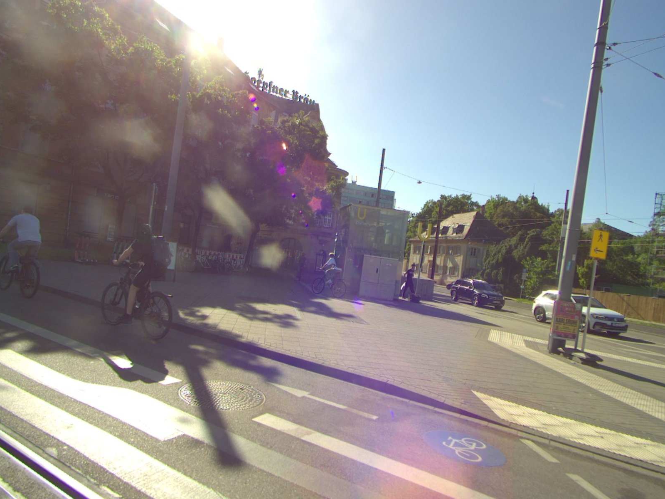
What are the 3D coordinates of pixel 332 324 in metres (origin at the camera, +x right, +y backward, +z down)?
(0.00, -9.50, 1.67)

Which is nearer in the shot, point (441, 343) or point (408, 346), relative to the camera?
point (408, 346)

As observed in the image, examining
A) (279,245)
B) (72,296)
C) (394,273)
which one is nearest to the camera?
(72,296)

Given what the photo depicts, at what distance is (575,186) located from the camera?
10.3 meters

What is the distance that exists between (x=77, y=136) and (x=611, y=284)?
52070 millimetres

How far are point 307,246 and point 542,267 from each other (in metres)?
27.9

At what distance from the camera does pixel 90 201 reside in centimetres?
2627

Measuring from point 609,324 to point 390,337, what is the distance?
1398 centimetres

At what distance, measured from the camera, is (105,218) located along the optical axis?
1060 inches

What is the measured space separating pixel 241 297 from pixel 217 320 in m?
3.58

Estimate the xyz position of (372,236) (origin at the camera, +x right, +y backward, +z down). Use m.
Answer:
(1.88, -19.54, -0.60)

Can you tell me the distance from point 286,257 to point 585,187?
4346 cm

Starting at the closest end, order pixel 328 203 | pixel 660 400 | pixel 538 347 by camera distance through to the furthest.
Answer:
pixel 660 400 < pixel 538 347 < pixel 328 203

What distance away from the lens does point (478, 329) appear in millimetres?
12707

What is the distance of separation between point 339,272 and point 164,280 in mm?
9845

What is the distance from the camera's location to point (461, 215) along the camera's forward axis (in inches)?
2952

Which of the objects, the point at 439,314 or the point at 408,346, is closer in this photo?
the point at 408,346

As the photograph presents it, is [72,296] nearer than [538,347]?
Yes

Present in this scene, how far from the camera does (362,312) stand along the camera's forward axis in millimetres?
12437

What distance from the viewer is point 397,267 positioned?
18536 mm

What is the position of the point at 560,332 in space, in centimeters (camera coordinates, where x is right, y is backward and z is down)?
(550, -1005, 192)

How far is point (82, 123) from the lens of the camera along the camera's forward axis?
17.9m

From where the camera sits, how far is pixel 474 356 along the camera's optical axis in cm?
808
